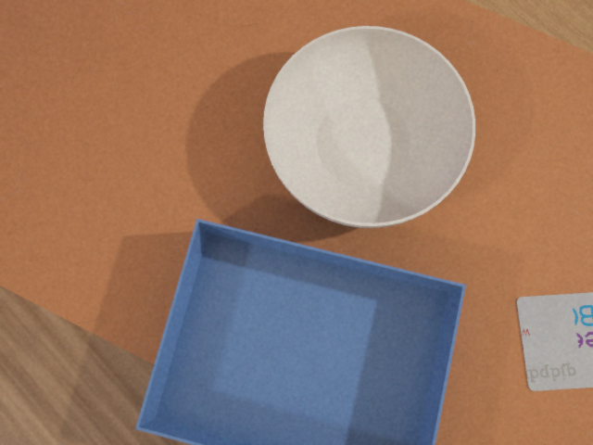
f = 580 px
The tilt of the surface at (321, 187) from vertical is 61°.
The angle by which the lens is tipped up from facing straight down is 12°.
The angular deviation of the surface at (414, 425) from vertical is 90°.
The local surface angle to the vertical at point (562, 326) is 90°.
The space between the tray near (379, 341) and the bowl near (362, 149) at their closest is 17 millimetres.
